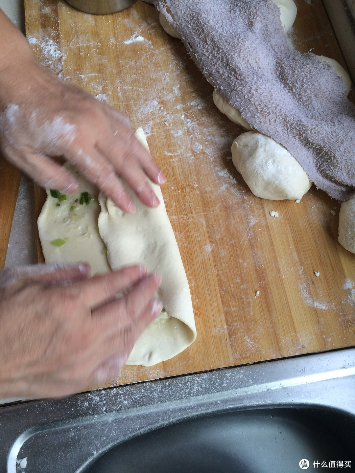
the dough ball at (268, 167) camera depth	50 cm.
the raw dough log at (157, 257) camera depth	48 cm.
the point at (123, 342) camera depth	38 cm.
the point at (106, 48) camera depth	58 cm.
